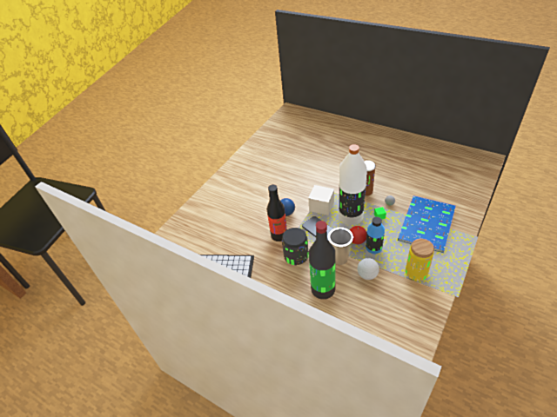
camera distance the spot at (225,201) minus the jar near (419,259) - 0.4 m
the spot at (420,301) distance to camera - 1.3 m
point-to-point distance the bottle near (352,187)–the spot at (420,301) - 0.4 m
the bottle near (352,187) z distance from camera - 1.4 m
straight-line distance the jar near (419,259) to the spot at (334,201) - 0.4 m
the spot at (445,209) depth estimate - 1.5 m
